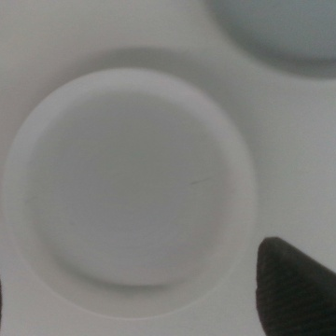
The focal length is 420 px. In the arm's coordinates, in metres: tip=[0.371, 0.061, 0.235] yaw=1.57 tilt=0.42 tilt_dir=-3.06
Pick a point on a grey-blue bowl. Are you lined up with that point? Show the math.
Grey-blue bowl: pixel (312, 34)
Where the gripper would land: (135, 222)
Gap right in the picture ≈ 0.140 m
Gap up in the picture ≈ 0.139 m
Picture right, in the arm's axes = (cos(yaw), sin(yaw)) = (cos(1.57), sin(1.57)) = (0.001, 1.000)
Picture up, in the arm's axes = (-sin(yaw), cos(yaw)) = (-1.000, 0.001)
Move = gap right · picture right + gap up · picture up = 0.140 · (0.001, 1.000) + 0.139 · (-1.000, 0.001) = (-0.139, 0.140) m
New position = tip + move = (0.371, 0.061) + (-0.139, 0.140) = (0.232, 0.201) m
Length of the move = √((-0.139)² + 0.140²) = 0.197 m
Lined up (within 0.02 m)? 0.197 ≥ 0.02, so no
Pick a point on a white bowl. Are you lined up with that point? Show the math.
White bowl: pixel (131, 177)
Where the gripper would land: (135, 222)
Gap right in the picture ≈ -0.001 m
Gap up in the picture ≈ 0.035 m
Picture right, in the arm's axes = (cos(yaw), sin(yaw)) = (cos(1.57), sin(1.57)) = (0.001, 1.000)
Picture up, in the arm's axes = (-sin(yaw), cos(yaw)) = (-1.000, 0.001)
Move = gap right · picture right + gap up · picture up = -0.001 · (0.001, 1.000) + 0.035 · (-1.000, 0.001) = (-0.035, -0.001) m
New position = tip + move = (0.371, 0.061) + (-0.035, -0.001) = (0.336, 0.060) m
Length of the move = √((-0.035)² + (-0.001)²) = 0.035 m
Lined up (within 0.02 m)? 0.035 ≥ 0.02, so no
